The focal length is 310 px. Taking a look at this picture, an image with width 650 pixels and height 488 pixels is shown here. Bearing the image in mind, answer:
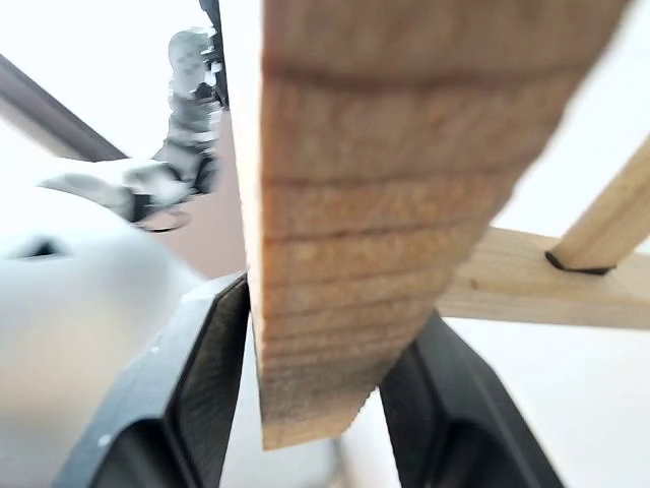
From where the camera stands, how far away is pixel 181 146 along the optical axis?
14.71 inches

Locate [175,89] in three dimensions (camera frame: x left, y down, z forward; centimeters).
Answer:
(15.7, -18.6, 33.5)

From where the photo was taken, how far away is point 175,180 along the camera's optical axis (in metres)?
0.381

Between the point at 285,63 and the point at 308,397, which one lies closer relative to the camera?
the point at 285,63

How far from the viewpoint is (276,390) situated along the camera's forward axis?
0.069 metres

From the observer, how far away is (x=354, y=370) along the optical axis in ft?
0.220

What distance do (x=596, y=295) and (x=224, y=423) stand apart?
11.8cm

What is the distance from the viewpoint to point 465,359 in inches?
2.37

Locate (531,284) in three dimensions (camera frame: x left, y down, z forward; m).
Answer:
(-0.065, 0.007, 0.095)

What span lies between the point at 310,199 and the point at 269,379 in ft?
0.141

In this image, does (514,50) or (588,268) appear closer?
(514,50)

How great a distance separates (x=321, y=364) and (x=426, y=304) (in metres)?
0.024

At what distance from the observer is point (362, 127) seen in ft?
0.111

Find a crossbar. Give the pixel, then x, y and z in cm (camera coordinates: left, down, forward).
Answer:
(528, 289), at (-6.3, 0.8, 9.4)

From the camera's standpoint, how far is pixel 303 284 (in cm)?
5.0

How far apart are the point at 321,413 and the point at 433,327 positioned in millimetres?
42

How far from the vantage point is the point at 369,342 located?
0.199 ft

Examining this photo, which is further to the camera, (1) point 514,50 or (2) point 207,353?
(2) point 207,353
